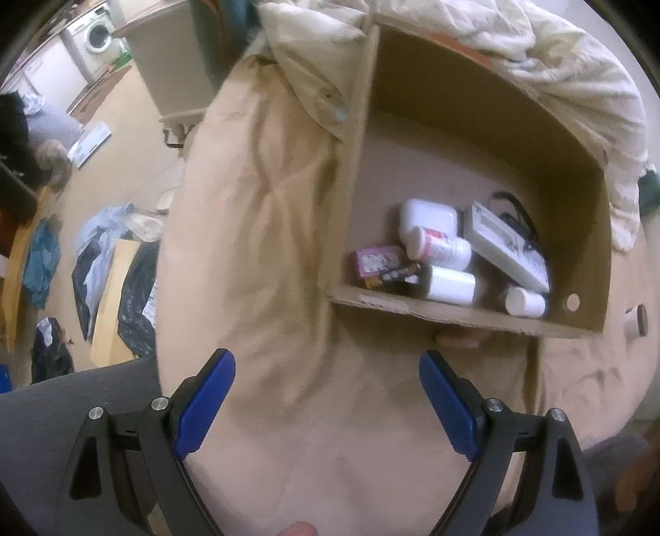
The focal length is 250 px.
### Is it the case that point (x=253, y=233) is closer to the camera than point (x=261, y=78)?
Yep

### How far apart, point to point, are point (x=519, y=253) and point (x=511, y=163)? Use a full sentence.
From point (x=519, y=253) to point (x=511, y=163) it is 12.0 cm.

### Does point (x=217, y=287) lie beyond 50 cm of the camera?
Nope

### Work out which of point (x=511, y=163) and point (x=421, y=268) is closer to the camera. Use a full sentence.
Weighing point (x=511, y=163) against point (x=421, y=268) for camera distance, the nearer is point (x=421, y=268).

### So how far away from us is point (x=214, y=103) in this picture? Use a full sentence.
Measured from the camera, point (x=214, y=103) is 25.4 cm away.

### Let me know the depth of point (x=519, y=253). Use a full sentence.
In camera coordinates, point (x=519, y=253) has a depth of 19.2 cm.

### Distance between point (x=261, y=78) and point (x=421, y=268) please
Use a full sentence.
As the crow flies, point (x=261, y=78) to point (x=421, y=268) is 32.8 cm.

